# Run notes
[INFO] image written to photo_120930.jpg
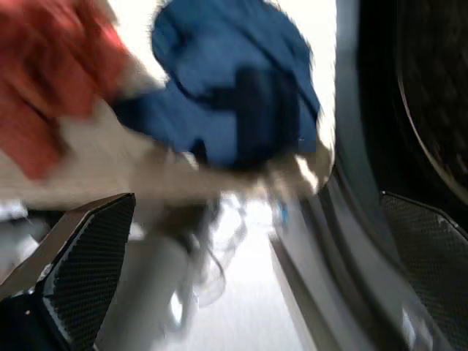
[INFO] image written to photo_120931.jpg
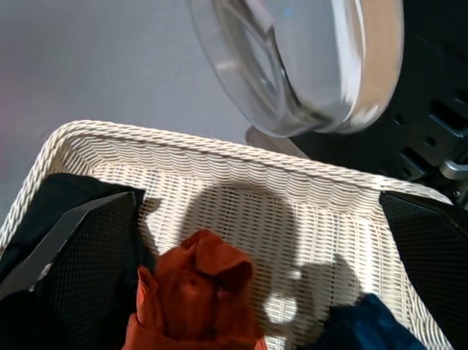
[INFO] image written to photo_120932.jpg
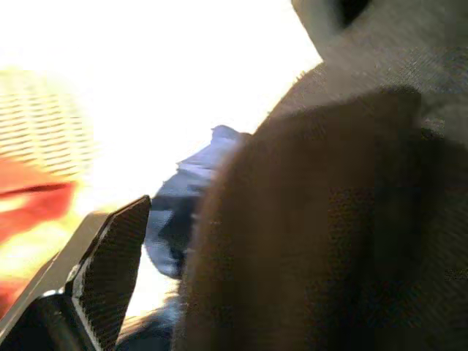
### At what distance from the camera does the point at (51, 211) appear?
approx. 17.9 centimeters

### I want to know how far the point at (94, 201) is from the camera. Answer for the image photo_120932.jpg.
approx. 18.2 centimeters

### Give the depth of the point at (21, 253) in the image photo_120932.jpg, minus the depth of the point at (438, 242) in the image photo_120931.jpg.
9.7 centimeters

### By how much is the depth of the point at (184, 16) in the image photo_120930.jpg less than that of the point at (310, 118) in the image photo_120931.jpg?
3.5 centimeters

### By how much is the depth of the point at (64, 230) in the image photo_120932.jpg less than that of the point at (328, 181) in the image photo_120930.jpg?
5.7 centimeters

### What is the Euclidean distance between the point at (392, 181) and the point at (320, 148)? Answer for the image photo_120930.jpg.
approx. 6.0 centimeters

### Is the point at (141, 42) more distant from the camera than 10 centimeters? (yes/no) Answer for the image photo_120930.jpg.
yes

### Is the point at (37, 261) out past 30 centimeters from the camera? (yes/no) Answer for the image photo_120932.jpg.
no

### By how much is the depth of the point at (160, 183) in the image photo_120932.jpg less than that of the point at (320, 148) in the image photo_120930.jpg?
4.3 centimeters

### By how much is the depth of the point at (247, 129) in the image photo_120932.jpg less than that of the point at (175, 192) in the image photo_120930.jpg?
3.4 centimeters

